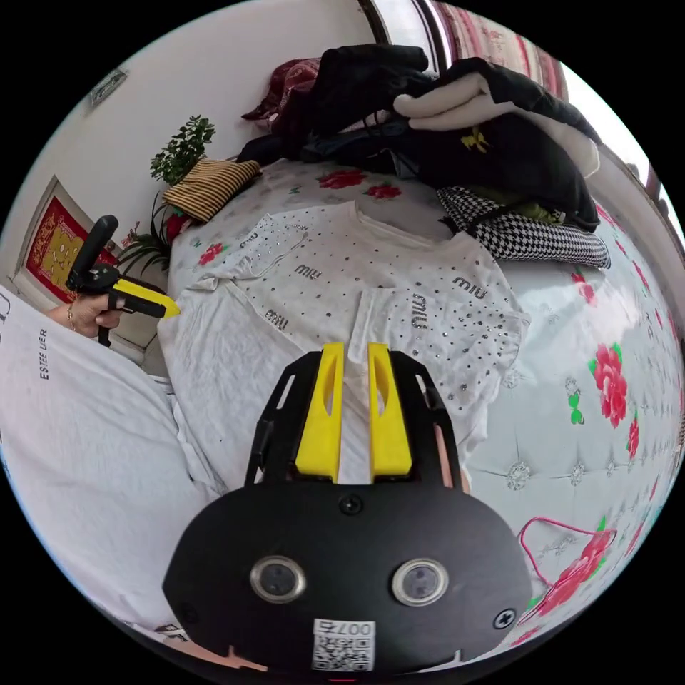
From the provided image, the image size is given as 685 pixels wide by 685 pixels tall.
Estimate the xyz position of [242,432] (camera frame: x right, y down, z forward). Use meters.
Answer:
(-0.115, 0.090, 0.196)

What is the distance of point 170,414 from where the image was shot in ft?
0.691

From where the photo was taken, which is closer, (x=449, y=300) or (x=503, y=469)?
(x=503, y=469)

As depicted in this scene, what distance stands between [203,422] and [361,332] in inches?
8.81

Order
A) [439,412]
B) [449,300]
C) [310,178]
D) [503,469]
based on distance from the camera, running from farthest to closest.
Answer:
[310,178], [449,300], [503,469], [439,412]

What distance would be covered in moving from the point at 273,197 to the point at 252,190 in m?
0.162

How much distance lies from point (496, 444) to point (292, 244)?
0.383 metres

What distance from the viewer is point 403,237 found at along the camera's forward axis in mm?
266

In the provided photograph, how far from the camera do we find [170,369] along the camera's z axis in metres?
0.240

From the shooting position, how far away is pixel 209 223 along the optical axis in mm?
438

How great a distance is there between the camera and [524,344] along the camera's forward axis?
179mm

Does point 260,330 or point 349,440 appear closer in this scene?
point 349,440

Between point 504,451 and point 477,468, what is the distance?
0.034 meters

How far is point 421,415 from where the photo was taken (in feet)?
0.241

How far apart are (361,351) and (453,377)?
99 mm

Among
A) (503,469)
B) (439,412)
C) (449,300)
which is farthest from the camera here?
(449,300)

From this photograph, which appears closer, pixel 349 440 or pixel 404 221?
pixel 349 440

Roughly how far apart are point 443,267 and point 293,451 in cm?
26.9

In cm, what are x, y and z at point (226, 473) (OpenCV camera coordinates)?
(-13.2, 13.6, 17.6)

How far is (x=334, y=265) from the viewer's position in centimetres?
25.7

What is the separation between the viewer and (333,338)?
0.223 metres

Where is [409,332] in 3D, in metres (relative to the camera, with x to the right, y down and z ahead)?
(0.069, -0.019, 0.210)

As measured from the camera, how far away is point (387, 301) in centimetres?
22.6
